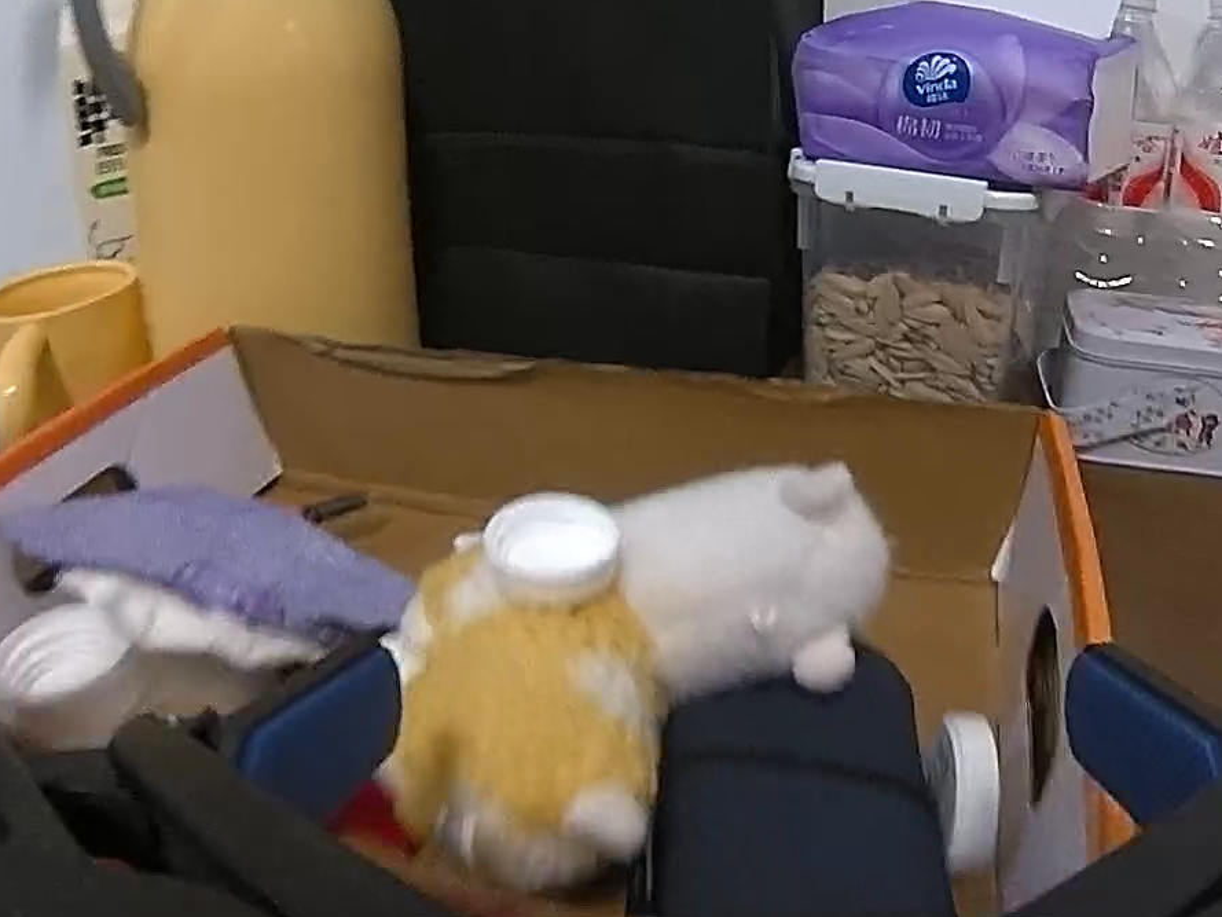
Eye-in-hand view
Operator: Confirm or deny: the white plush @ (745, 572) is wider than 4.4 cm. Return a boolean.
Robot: true
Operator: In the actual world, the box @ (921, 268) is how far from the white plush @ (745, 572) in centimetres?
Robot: 25
